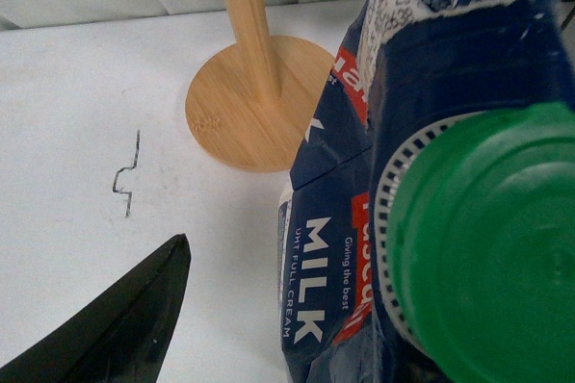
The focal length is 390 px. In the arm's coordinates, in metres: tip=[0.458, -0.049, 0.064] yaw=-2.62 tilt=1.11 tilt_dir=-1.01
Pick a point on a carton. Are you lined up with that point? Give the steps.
Carton: pixel (329, 258)
Going straight down, the gripper lands at: (336, 257)
Offset right in the image ≈ -0.003 m
Offset up in the image ≈ 0.001 m
Image right, in the arm's axes = (cos(yaw), sin(yaw)) = (cos(-2.62), sin(-2.62)) = (-0.867, -0.498)
Image up, in the arm's axes = (-sin(yaw), cos(yaw)) = (0.498, -0.867)
Move = offset right × image right + offset up × image up = -0.003 × (-0.867, -0.498) + 0.001 × (0.498, -0.867) = (0.003, 0.001) m
Goal = tip + move = (0.458, -0.049) + (0.003, 0.001) = (0.461, -0.048) m
Distance to move = √(0.003² + 0.001²) = 0.003 m
Lined up (within 0.02 m)? 0.003 < 0.02, so yes
